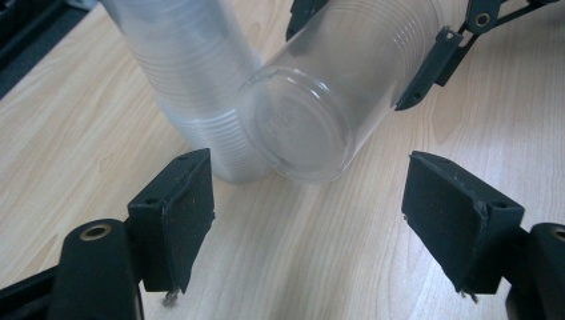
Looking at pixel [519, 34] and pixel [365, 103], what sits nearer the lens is pixel [365, 103].
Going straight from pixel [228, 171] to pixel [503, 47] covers 284 mm.
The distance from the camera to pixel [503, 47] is 276 mm.
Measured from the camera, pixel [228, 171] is 227 mm away.
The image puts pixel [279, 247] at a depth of 219 mm.
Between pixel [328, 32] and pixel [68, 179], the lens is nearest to pixel [328, 32].
